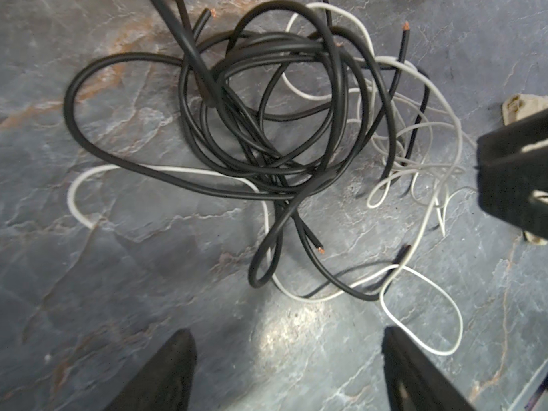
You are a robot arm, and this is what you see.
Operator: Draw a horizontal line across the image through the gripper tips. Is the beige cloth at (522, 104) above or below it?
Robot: above
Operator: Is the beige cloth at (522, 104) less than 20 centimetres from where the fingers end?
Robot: no
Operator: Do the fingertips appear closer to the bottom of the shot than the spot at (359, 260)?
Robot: yes
